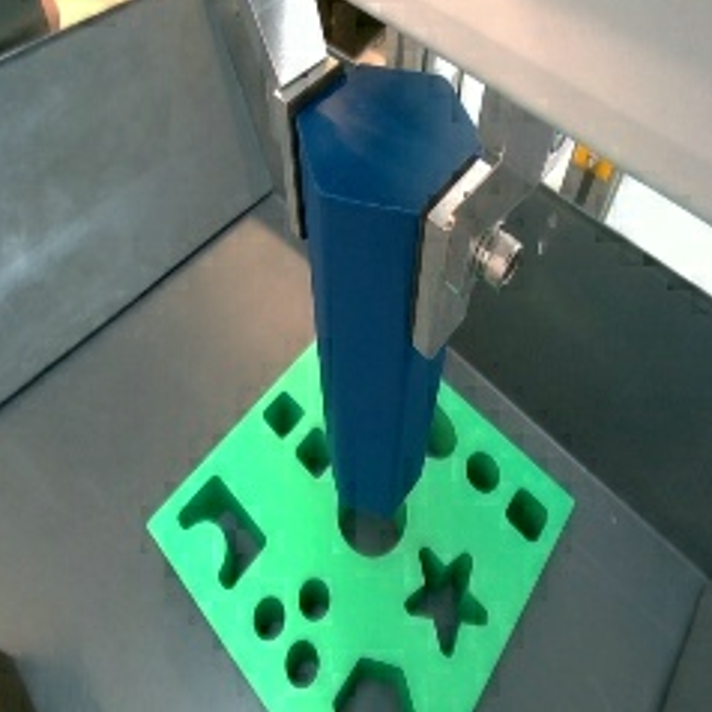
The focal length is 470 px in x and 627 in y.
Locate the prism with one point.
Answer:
(369,342)

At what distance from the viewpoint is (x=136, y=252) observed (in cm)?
50.7

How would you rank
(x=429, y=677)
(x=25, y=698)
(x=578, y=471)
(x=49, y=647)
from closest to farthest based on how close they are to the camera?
(x=429, y=677) < (x=25, y=698) < (x=49, y=647) < (x=578, y=471)

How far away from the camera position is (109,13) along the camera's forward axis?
47.5 cm

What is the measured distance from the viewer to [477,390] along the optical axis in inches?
18.48

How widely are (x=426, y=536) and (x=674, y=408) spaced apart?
0.200 metres

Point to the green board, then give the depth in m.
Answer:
[372, 617], 0.319 m

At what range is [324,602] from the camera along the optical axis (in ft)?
1.161

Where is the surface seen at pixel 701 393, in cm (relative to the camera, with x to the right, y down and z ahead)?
(24.5, 2.0, 33.2)

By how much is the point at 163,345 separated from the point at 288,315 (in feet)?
0.435

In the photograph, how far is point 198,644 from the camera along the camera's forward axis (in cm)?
35.2

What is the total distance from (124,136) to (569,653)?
559 mm

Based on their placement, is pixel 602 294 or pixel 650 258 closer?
pixel 650 258

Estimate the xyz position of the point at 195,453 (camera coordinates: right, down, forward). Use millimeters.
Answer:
(-148, 67, 427)

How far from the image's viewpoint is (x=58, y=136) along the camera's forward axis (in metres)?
0.462

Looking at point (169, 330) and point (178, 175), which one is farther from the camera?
point (178, 175)

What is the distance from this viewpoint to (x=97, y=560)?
37.8 centimetres

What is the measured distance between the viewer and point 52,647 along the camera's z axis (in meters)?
0.347

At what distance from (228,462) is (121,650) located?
0.133m
